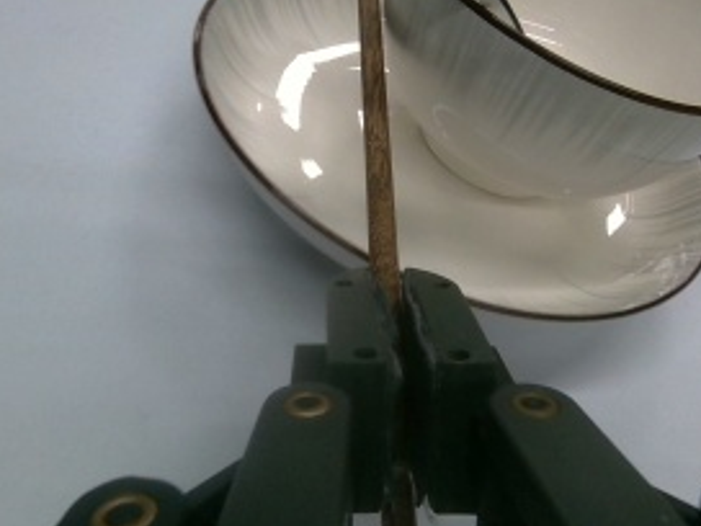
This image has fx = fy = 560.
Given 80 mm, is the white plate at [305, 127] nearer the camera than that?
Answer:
no
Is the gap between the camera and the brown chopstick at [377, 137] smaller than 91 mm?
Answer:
no
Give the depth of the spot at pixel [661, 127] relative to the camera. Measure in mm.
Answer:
137 mm
